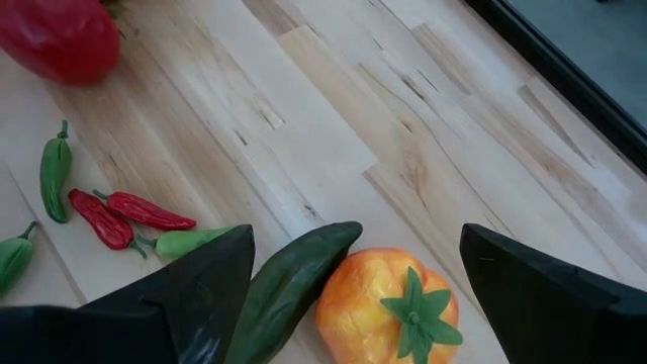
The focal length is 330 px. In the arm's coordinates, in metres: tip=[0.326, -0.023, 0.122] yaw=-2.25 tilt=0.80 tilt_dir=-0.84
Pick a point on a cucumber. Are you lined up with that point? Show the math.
Cucumber: at (291, 283)
Spot straight below the gripper: (318, 283)
Offset right in the picture ≈ -0.017 m
Offset up in the picture ≈ -0.001 m
Picture right, in the arm's axes = (cos(yaw), sin(yaw)) = (cos(-2.25), sin(-2.25)) = (-0.628, -0.778)
Picture up, in the arm's axes = (-sin(yaw), cos(yaw)) = (0.778, -0.628)
Move = offset right * picture right + offset up * picture up = -0.017 * (-0.628, -0.778) + (-0.001) * (0.778, -0.628) = (0.010, 0.014) m
Goal = tip + move = (0.326, -0.023) + (0.010, 0.014) = (0.336, -0.009) m
Distance to move = sqrt(0.010^2 + 0.014^2) = 0.017 m
Lined up (within 0.02 m)? 0.017 < 0.02, so yes
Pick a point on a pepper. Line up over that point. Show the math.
Pepper: at (390, 305)
Spot straight below the gripper: (318, 283)
Offset right in the picture ≈ 0.032 m
Offset up in the picture ≈ -0.015 m
Picture right, in the arm's axes = (cos(yaw), sin(yaw)) = (cos(-2.25), sin(-2.25)) = (-0.628, -0.778)
Picture up, in the arm's axes = (-sin(yaw), cos(yaw)) = (0.778, -0.628)
Move = offset right * picture right + offset up * picture up = 0.032 * (-0.628, -0.778) + (-0.015) * (0.778, -0.628) = (-0.032, -0.015) m
Goal = tip + move = (0.326, -0.023) + (-0.032, -0.015) = (0.294, -0.038) m
Distance to move = sqrt((-0.032)^2 + (-0.015)^2) = 0.035 m
Lined up before the move (within 0.02 m)? 0.035 >= 0.02, so no
